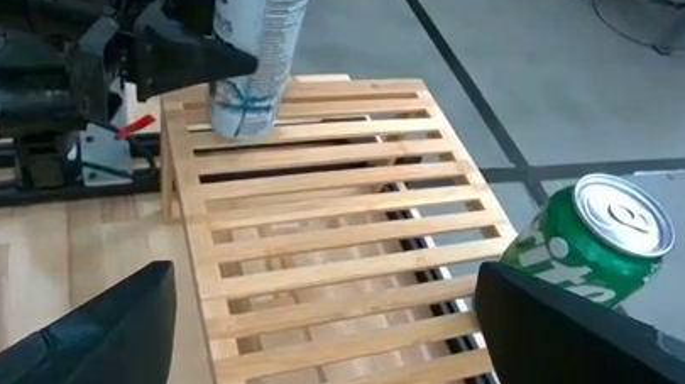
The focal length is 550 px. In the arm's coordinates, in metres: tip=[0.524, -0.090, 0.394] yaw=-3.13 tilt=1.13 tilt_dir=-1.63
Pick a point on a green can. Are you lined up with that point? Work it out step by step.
Green can: at (594, 244)
Spot straight below the gripper: below the picture
Gap right in the picture ≈ 0.162 m
Gap up in the picture ≈ 0.113 m
Picture right, in the arm's axes = (cos(yaw), sin(yaw)) = (cos(-3.13), sin(-3.13)) = (-1.000, -0.012)
Picture up, in the arm's axes = (-sin(yaw), cos(yaw)) = (0.012, -1.000)
Move = gap right × picture right + gap up × picture up = 0.162 × (-1.000, -0.012) + 0.113 × (0.012, -1.000) = (-0.161, -0.115) m
Target = tip + move = (0.524, -0.090) + (-0.161, -0.115) = (0.363, -0.205) m
Length of the move = √((-0.161)² + (-0.115)²) = 0.198 m
Lined up (within 0.02 m)? 0.198 ≥ 0.02, so no
